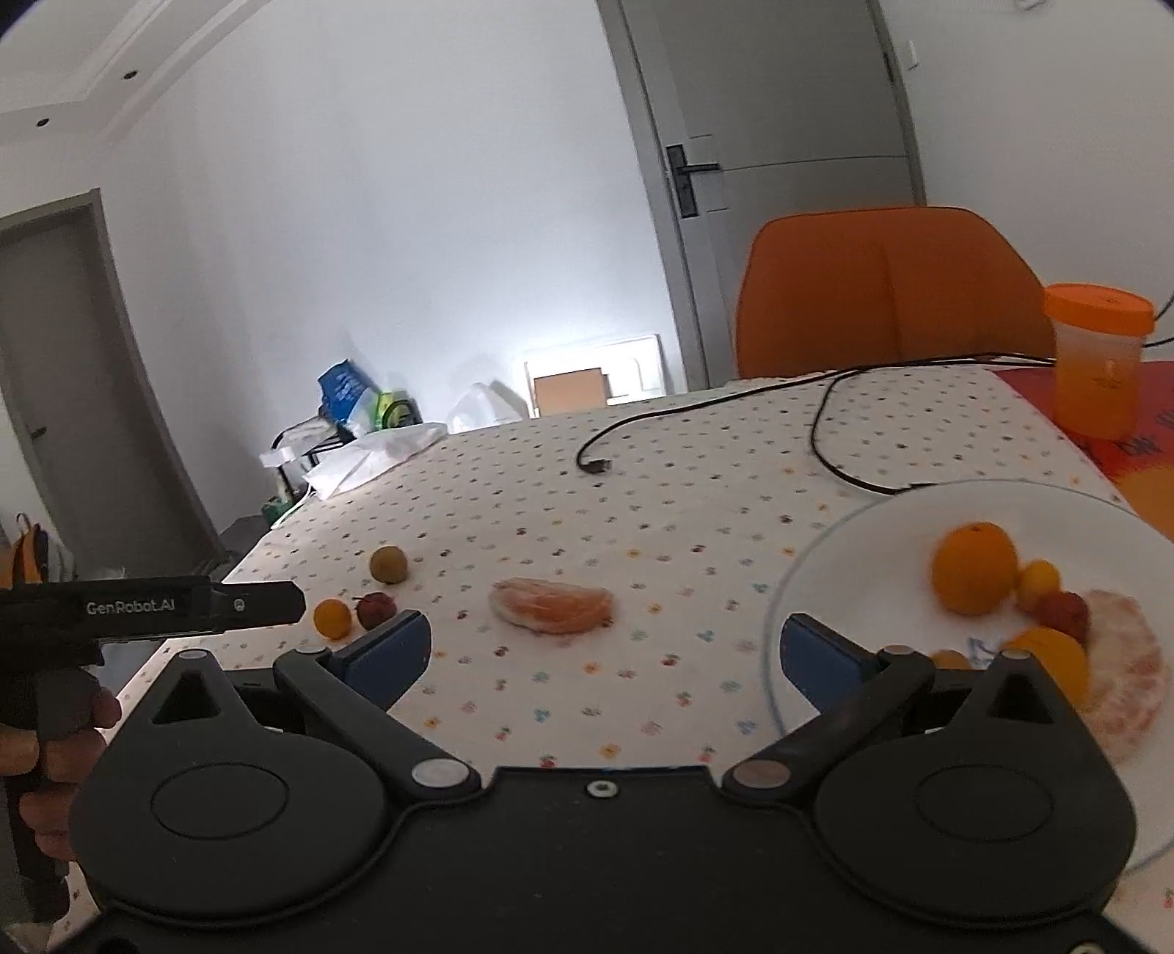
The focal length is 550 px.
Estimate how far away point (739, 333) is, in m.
0.667
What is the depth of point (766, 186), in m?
1.447
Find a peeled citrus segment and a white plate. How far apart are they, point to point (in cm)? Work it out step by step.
Peeled citrus segment: pixel (536, 604), depth: about 27.4 cm
White plate: pixel (862, 577), depth: about 22.2 cm
Offset across the image: about 15.0 cm
Depth offset = 27.4 - 22.2 = 5.2 cm
Straight-line distance = sqrt(offset across the image^2 + depth offset^2) = sqrt(15.0^2 + 5.2^2) = 15.9 cm
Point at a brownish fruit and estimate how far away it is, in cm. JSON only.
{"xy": [1057, 610], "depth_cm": 16.3}
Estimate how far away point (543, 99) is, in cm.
141.4
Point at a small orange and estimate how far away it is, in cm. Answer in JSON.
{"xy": [976, 561], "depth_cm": 19.3}
